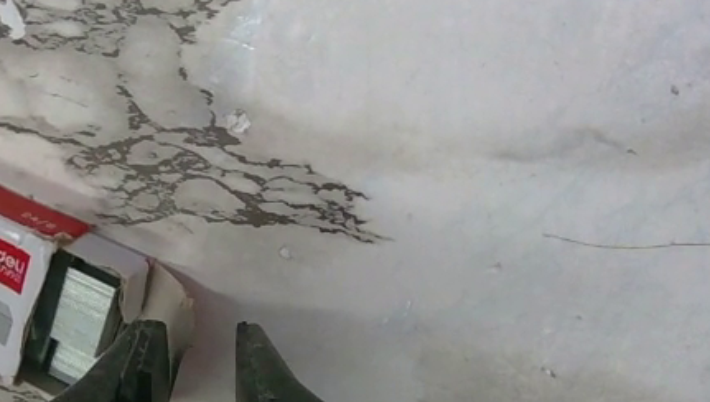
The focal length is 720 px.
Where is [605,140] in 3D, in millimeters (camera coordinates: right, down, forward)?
(46, -11, 147)

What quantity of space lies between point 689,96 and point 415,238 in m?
0.06

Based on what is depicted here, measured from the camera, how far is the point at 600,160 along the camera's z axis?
14.8cm

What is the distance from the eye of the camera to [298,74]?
14.7 cm

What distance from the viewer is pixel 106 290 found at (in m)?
0.14

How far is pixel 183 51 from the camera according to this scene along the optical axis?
0.484 feet

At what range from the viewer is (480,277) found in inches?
6.06

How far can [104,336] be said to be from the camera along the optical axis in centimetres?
14.5

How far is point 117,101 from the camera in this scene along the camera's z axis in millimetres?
150

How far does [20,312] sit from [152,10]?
0.230 feet

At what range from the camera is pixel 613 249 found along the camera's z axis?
15.1 centimetres

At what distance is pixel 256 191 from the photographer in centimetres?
15.3

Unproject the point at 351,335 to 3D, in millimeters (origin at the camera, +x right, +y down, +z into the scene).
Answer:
(-1, 30, 158)

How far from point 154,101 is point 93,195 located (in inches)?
1.04

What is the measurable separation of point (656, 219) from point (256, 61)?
0.08 meters

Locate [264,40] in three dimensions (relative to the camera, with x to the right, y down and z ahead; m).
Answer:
(-0.019, -0.032, 0.146)

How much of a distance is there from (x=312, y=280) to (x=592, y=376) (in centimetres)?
6.1
